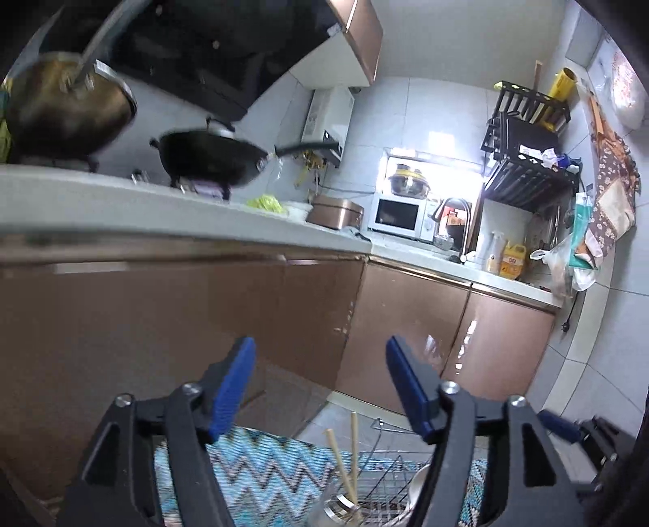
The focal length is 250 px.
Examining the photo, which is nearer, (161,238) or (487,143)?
(161,238)

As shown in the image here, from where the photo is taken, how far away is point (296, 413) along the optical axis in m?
0.75

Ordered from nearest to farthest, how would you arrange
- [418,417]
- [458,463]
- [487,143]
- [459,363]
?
[458,463]
[418,417]
[459,363]
[487,143]

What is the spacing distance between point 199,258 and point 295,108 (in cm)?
127.1

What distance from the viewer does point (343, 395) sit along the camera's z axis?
1092 millimetres

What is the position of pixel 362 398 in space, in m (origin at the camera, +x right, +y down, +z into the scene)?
(0.193, 0.590, 1.057)

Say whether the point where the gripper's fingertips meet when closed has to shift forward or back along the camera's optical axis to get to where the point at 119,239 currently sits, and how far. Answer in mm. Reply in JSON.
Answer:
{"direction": "forward", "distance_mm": 50}

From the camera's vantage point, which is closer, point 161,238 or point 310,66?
point 161,238

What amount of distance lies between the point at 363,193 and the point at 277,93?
846 mm

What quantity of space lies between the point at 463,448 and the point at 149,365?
0.32 meters

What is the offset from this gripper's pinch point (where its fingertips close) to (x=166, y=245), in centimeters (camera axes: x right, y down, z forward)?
(-17.0, -6.5, 10.5)

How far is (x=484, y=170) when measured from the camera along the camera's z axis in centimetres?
123.5

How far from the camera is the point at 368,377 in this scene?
1039 millimetres

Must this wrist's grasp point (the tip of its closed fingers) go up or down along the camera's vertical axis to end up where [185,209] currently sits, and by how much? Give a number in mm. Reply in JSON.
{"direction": "up", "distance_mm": 105}

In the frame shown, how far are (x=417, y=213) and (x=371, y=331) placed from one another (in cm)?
80.2

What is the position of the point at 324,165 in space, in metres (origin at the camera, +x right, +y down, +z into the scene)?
(0.021, -0.705, 1.525)

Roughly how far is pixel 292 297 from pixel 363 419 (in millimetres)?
847

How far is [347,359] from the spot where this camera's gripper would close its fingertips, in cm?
101.8

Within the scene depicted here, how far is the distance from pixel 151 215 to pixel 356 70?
1.23 meters

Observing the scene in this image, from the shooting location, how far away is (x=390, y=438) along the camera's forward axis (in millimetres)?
910

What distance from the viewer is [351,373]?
3.512ft

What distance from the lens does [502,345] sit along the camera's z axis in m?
0.79

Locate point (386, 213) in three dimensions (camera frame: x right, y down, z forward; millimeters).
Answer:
(408, -374, 1491)

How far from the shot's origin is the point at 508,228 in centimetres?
119.0

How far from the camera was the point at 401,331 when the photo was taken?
38.19 inches

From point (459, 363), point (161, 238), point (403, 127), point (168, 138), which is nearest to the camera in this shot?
point (161, 238)

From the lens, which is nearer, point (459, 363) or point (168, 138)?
point (168, 138)
